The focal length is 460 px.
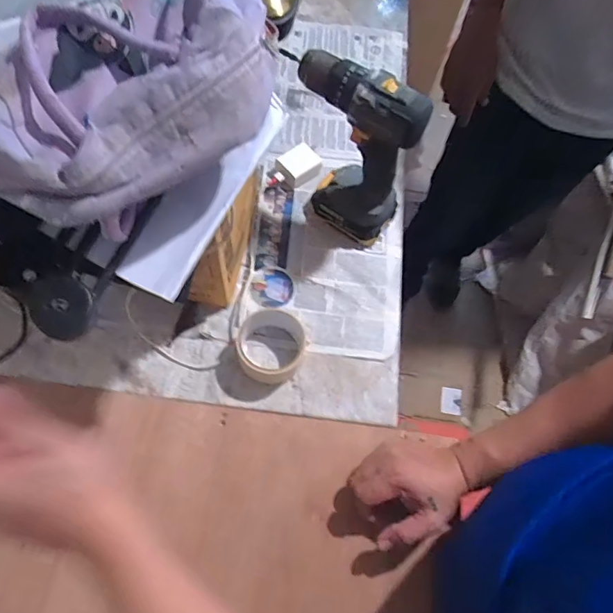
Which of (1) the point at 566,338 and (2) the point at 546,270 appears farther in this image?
(2) the point at 546,270

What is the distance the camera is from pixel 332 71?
0.545 meters

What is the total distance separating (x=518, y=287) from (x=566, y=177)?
584 millimetres

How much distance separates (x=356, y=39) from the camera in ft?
2.849

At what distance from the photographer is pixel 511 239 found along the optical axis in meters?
1.624

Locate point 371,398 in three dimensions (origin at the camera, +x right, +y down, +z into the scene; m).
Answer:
(0.083, 0.120, 0.594)

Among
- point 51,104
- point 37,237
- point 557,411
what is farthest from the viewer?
point 557,411

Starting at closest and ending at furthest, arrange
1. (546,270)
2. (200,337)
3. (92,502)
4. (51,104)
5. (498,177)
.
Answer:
(92,502) < (51,104) < (200,337) < (498,177) < (546,270)

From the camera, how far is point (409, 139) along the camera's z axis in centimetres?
52.7

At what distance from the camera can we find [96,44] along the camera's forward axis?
0.374 meters

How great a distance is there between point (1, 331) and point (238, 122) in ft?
1.399

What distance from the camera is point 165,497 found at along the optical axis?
0.506 metres

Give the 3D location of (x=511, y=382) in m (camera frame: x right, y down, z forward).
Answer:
(0.659, 0.252, 1.526)

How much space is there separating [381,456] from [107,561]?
11.95 inches

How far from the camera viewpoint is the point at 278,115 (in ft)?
1.467

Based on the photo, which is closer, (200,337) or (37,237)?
(37,237)

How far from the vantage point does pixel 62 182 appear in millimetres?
314

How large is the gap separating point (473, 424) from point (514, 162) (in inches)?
32.13

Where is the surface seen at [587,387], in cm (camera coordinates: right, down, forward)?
(27.1, 8.0, 46.3)

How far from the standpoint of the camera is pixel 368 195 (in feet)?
2.080

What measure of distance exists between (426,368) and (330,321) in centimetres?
102.7

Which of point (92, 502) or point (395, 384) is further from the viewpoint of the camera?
point (395, 384)

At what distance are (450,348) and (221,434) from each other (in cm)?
121.7
